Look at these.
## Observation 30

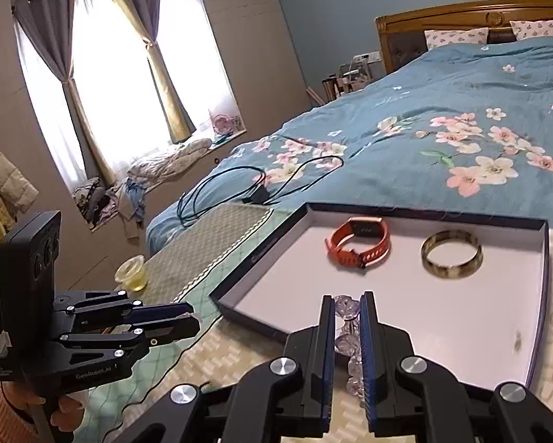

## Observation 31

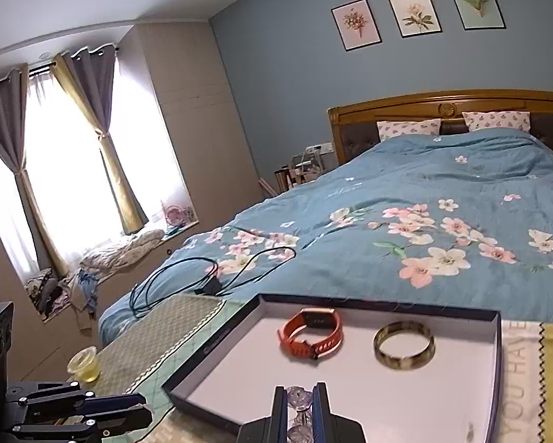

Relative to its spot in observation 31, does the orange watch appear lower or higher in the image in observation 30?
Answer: higher
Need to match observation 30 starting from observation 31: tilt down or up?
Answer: down
